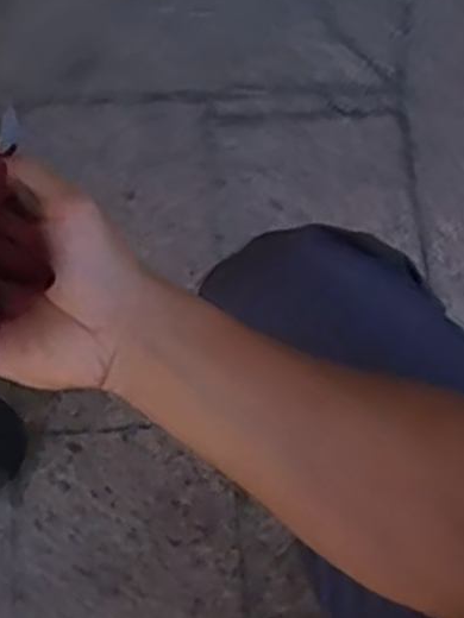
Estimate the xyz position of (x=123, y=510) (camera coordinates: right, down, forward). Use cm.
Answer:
(-9.4, 17.2, 81.1)

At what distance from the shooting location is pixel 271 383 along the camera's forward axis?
397 mm

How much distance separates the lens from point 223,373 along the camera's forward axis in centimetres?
39.8

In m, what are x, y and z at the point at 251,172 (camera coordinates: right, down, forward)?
(0.019, -0.130, 0.844)

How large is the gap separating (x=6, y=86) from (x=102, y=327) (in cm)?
54.5

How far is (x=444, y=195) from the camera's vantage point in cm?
87.2

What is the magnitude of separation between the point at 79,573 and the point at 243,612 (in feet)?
0.471

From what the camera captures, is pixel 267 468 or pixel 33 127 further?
pixel 33 127

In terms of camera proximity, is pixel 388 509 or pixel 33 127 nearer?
pixel 388 509

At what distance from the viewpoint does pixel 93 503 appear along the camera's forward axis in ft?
2.669

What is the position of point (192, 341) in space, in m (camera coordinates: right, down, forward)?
(-0.017, 0.013, 0.396)

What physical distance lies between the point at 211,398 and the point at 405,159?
0.541 metres

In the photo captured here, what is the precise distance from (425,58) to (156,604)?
574 millimetres

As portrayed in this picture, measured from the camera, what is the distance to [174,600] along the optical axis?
2.630 ft

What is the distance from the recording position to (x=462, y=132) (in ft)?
2.893

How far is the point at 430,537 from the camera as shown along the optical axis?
0.387 metres

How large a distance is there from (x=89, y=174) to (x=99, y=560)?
336mm

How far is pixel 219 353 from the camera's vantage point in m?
0.397

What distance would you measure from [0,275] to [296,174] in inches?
20.53

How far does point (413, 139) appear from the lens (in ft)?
2.891
